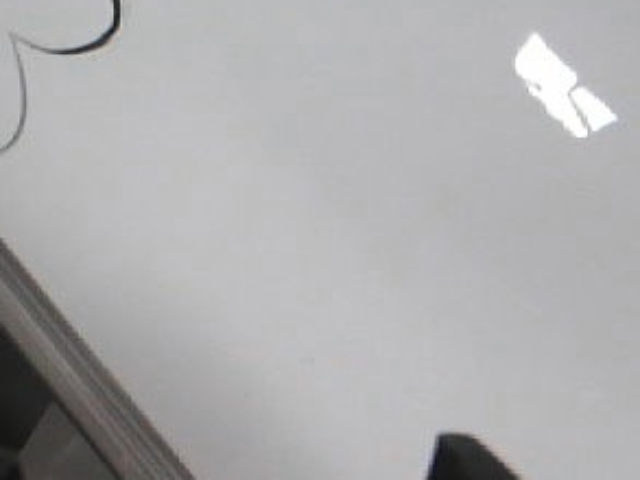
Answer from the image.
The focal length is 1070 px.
What's the distance from my viewpoint to pixel (42, 55)?
A: 17.6 cm B: 31.2 cm C: 55.2 cm
B
Pick the nearer of pixel (295, 365) and pixel (579, 134).
A: pixel (295, 365) B: pixel (579, 134)
B
What's the distance from my viewpoint to pixel (12, 25)?
A: 31.3 cm B: 58.2 cm C: 16.8 cm
A
Based on this photo, what's the distance between pixel (12, 25) and pixel (579, 134)?
A: 35.8 cm B: 76.9 cm C: 16.6 cm
C
Report the depth value at pixel (398, 276).
A: 17.5 cm B: 10.7 cm C: 6.5 cm D: 28.8 cm
D
If I'm looking through this camera, how far away is pixel (512, 184)?
A: 27.2 cm B: 14.5 cm C: 7.7 cm D: 4.1 cm
A
I'd like the distance from the camera to pixel (230, 162).
A: 45.4 cm B: 29.8 cm
B
How long would a straight line from pixel (295, 365) to pixel (42, 55) be?
A: 7.2 cm B: 11.8 cm
B
